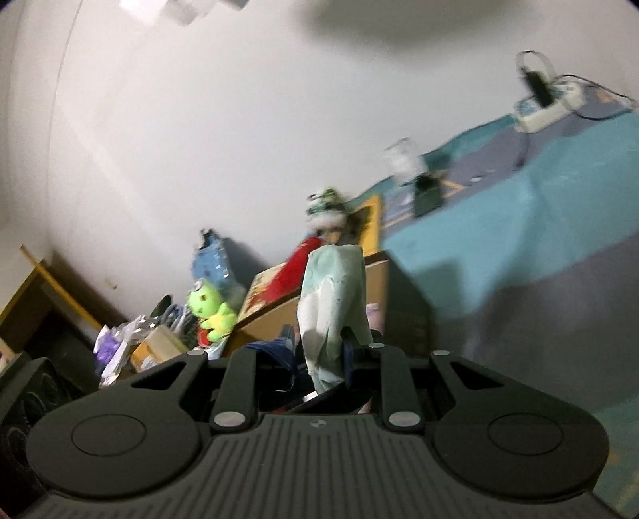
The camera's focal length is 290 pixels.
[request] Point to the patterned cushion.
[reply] I don't see the patterned cushion anywhere in the frame.
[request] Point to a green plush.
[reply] (210, 307)
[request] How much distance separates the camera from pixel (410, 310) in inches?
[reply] About 12 inches.
